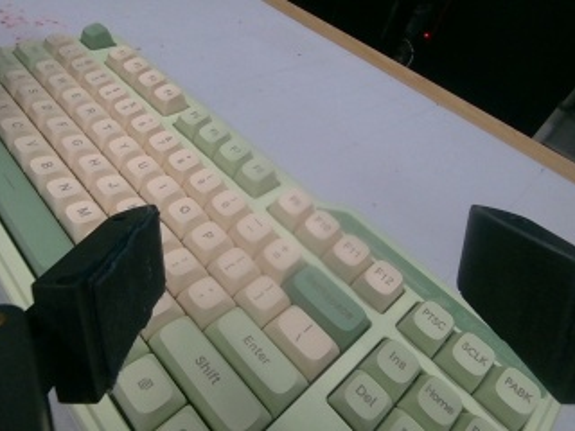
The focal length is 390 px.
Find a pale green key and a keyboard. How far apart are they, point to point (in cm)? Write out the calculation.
Pale green key: at (259, 363), depth ≈ 14.2 cm
Keyboard: at (308, 334), depth ≈ 15.3 cm
Offset in the image plane ≈ 2.0 cm
Depth offset = 15.3 - 14.2 = 1.1 cm
Distance = sqrt(offset in the image plane^2 + depth offset^2) = sqrt(2.0^2 + 1.1^2) = 2.3 cm
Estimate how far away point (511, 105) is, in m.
1.531
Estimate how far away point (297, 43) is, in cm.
44.5
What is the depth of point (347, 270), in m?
0.176
